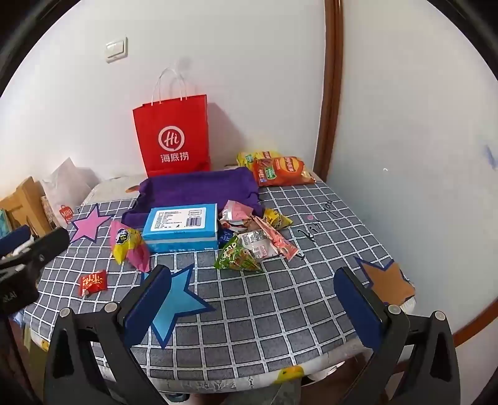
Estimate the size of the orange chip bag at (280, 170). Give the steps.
True size ~ 17.4 cm
Edge pixels: (253, 173), (307, 169)
Apparent size = sqrt((307 - 253)**2 + (173 - 169)**2) = 54 px
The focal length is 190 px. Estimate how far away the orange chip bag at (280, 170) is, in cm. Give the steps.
Depth = focal length * true size / apparent size = 190 * 17.4 / 54 = 61.2 cm
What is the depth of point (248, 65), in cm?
52.6
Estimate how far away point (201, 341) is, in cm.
23.2
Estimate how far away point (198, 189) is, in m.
0.563
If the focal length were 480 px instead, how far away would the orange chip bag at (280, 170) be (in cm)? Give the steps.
Depth = focal length * true size / apparent size = 480 * 17.4 / 54 = 154.7 cm
